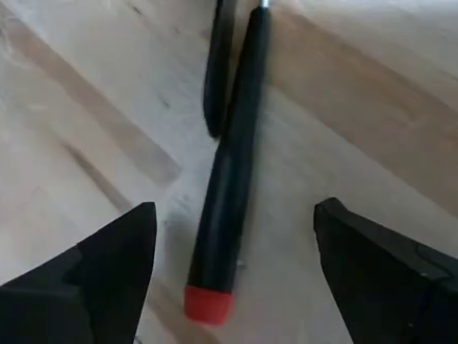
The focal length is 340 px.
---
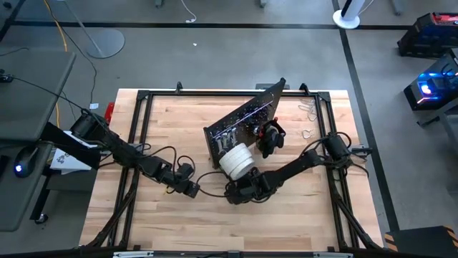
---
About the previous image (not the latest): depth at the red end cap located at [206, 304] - 101 mm
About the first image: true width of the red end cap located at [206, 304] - 14 mm
